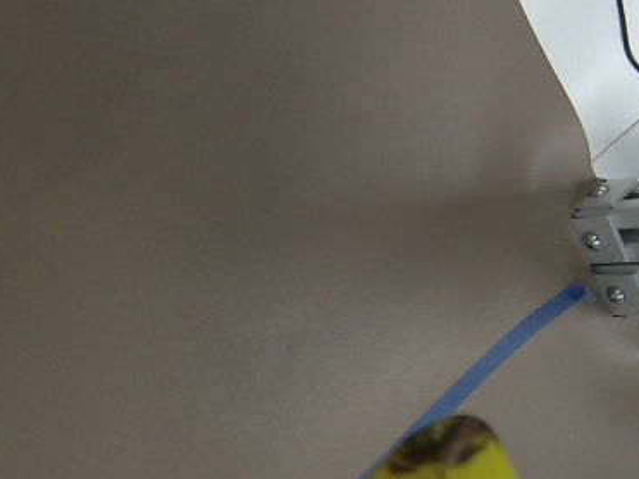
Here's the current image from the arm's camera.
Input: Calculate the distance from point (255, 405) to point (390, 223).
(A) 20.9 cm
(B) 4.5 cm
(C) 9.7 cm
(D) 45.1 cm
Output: C
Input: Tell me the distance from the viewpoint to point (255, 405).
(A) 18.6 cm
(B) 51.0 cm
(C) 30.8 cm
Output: C
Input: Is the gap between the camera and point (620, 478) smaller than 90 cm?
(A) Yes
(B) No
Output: A
